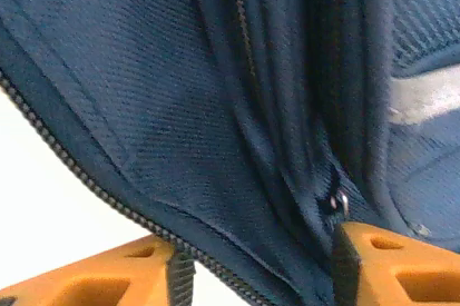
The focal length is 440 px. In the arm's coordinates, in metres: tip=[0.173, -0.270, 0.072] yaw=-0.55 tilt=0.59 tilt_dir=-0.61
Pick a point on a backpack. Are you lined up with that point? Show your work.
Backpack: pixel (275, 33)
Spot straight below the gripper: (250, 234)
Error right in the image ~ 0.010 m
Error up in the image ~ 0.043 m
Image right, in the arm's axes = (cos(yaw), sin(yaw)) = (cos(-0.55), sin(-0.55)) = (0.853, -0.523)
Image up, in the arm's axes = (-sin(yaw), cos(yaw)) = (0.523, 0.853)
Move = error right * image right + error up * image up = 0.010 * (0.853, -0.523) + 0.043 * (0.523, 0.853) = (0.031, 0.031) m
Goal = tip + move = (0.173, -0.270) + (0.031, 0.031) = (0.204, -0.239) m
Length of the move = sqrt(0.031**2 + 0.031**2) = 0.044 m
Lined up (within 0.02 m)? 0.044 >= 0.02, so no
